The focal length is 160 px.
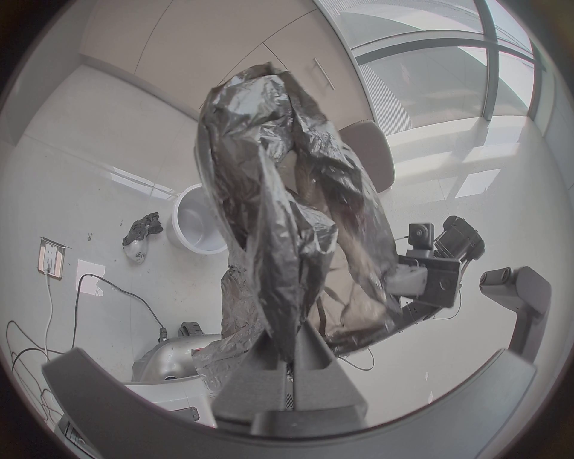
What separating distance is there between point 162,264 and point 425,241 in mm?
764

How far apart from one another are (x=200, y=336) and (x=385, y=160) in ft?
3.377

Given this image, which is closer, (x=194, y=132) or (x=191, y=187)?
(x=191, y=187)

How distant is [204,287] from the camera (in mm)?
637

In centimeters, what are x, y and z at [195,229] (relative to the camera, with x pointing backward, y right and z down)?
(-64.3, -41.6, -0.2)

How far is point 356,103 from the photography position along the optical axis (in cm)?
52.2

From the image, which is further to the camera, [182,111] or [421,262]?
[182,111]

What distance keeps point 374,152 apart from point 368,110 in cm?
20.5

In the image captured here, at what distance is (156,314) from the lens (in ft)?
1.451

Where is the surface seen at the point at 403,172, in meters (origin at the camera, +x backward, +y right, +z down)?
(-1.070, 0.986, -0.488)

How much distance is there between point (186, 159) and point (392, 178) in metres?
1.027

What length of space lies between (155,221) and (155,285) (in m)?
0.250

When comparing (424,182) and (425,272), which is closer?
(425,272)

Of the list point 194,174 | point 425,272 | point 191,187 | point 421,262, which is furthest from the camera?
point 194,174

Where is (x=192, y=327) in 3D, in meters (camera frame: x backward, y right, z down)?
(-0.470, -0.360, 0.370)

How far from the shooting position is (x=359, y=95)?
0.481 m

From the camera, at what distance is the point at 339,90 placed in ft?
1.571

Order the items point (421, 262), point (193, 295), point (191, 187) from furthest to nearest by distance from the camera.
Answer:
1. point (193, 295)
2. point (191, 187)
3. point (421, 262)

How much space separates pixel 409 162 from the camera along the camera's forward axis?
41.14 inches

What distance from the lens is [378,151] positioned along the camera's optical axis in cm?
58.6

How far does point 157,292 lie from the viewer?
468mm

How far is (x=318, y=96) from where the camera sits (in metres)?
0.522

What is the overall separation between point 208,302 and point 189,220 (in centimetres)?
38.8
